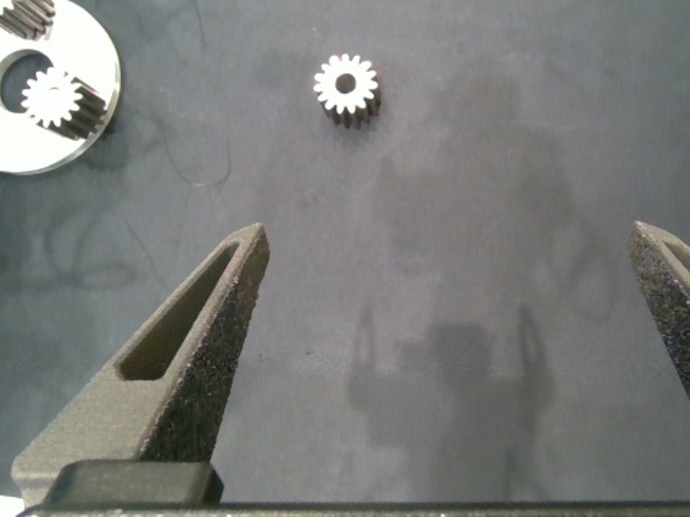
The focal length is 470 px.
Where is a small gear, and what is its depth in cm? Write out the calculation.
Pixel: (345, 81)
Opposite edges: (331, 59), (368, 120)
Span in the image = √((368 - 331)² + (120 - 59)²) = 71 px
Real span ≈ 4.6 cm
Distance = focal length · real span / span in the image = 470 · 4.6 / 71 = 30.5 cm
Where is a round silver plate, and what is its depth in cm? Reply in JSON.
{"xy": [19, 148], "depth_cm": 33.8}
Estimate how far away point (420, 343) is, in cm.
31.1
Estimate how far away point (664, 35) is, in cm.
32.6
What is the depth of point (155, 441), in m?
0.07
